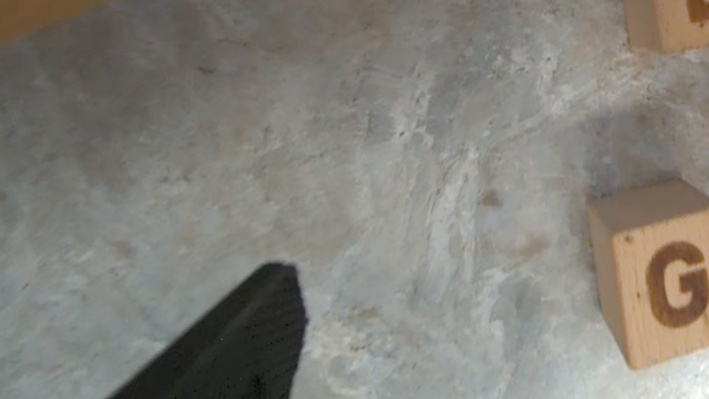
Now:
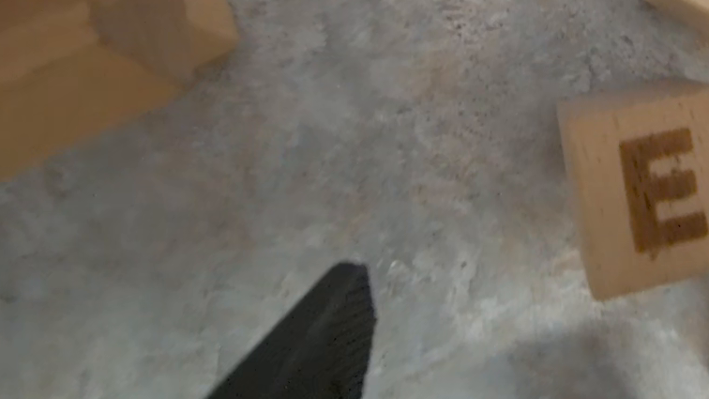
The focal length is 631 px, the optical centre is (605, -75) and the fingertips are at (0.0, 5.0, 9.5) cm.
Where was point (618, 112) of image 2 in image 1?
out of view
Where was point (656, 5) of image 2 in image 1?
out of view
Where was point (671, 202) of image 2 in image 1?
out of view
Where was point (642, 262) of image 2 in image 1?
[694, 28]
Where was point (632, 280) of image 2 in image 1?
[688, 41]
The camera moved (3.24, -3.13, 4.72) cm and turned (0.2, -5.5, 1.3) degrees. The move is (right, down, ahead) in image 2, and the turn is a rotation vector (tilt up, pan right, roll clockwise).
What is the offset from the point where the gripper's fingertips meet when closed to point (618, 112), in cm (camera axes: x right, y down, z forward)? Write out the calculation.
Match in image 1: out of view, so can't triangulate
Estimated depth ≈ 11.6 cm
Right of the camera ≈ 0.2 cm
Down from the camera ≈ 3.2 cm
From the fingertips = (right, down, depth) − fingertips = (0.2, 3.2, 11.6) − (0.0, 5.0, 9.5) = (0.2, -1.8, 2.1) cm
Between the fingers? no
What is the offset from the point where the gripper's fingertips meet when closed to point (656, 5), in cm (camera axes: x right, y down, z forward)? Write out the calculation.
Match in image 1: out of view, so can't triangulate
Estimated depth ≈ 14.2 cm
Right of the camera = (x − centre x) × depth ÷ focal length = (656 − 605) × 14.2 ÷ 631 = 1.1 cm
Down from the camera = (y − centre y) × depth ÷ focal length = (5 − (-75)) × 14.2 ÷ 631 = 1.8 cm
From the fingertips = (right, down, depth) − fingertips = (1.1, 1.8, 14.2) − (0.0, 5.0, 9.5) = (1.1, -3.2, 4.7) cm
Between the fingers? no
